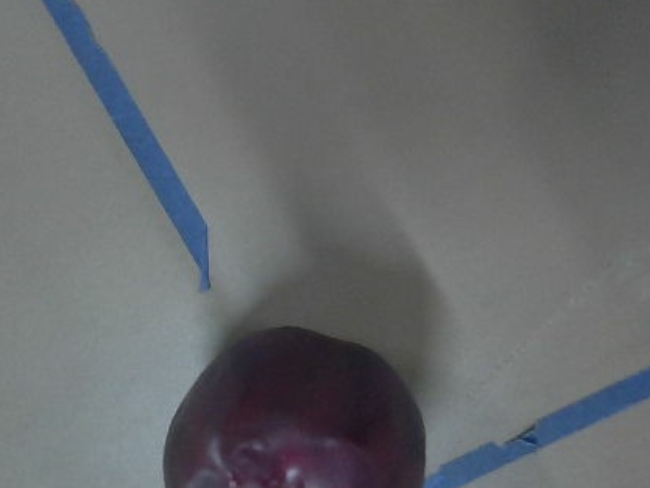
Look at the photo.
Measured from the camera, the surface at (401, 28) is 23.1 centimeters away.
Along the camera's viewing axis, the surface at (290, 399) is 18.8 centimeters out.
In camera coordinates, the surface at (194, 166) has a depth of 24.1 centimeters.
